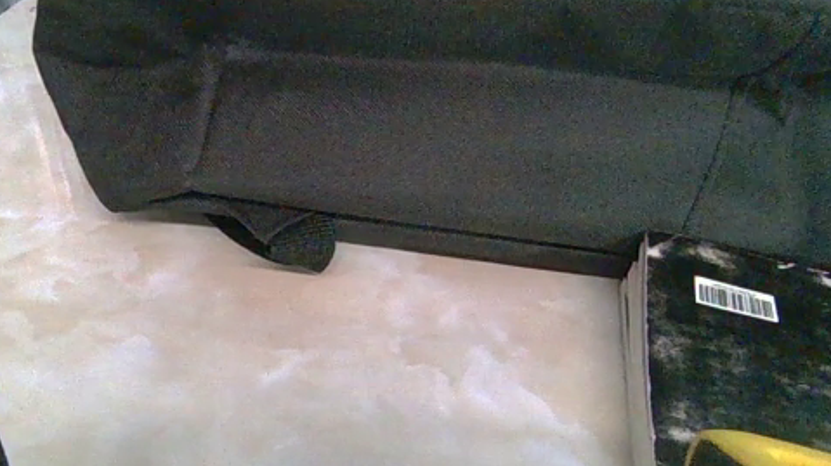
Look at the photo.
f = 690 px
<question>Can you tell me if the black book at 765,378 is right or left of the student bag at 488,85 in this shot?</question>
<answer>right</answer>
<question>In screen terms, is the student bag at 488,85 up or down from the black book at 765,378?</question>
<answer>up</answer>
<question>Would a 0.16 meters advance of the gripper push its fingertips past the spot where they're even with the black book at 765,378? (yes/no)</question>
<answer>Yes</answer>
